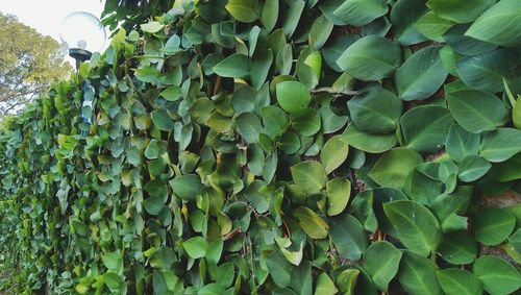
(1) Can you estimate how wide the green leaf at x=371, y=58 actually is? In meters, please. Reply in plain English.
Solution: Roughly 0.069 m.
(2) So how far away from us is the green leaf at x=371, y=58 in this picture? In meters, please. Reply in plain English.
Solution: Roughly 0.909 m from the viewpoint.
(3) Looking at this picture, how long is the green leaf at x=371, y=58? In meters, please. Reply in plain English.
Solution: 0.101 m end to end.
(4) camera to the vine stem at x=335, y=91 distance pls
In meters, please. Reply in plain English.
Solution: Roughly 0.986 m.
(5) Estimate how far the vine stem at x=335, y=91 lies from the green leaf at x=371, y=58 in the physical scene. In meters, please. Reply in plain English.
Solution: Somewhere around 0.100 m.
